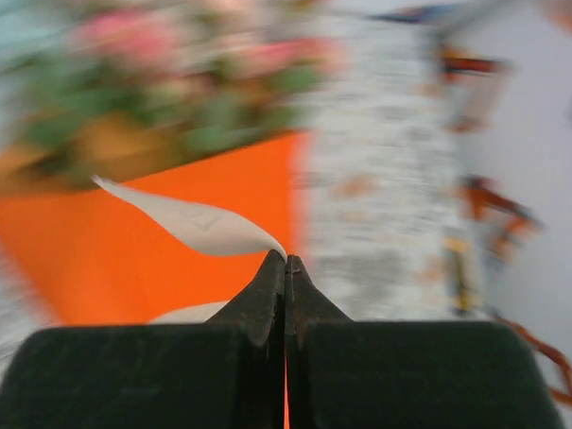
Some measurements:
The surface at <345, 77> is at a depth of 0.589 m.
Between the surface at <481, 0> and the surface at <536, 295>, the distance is 0.557 m.
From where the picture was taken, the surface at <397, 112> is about 0.649 m away.
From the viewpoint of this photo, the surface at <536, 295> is 0.708 m away.
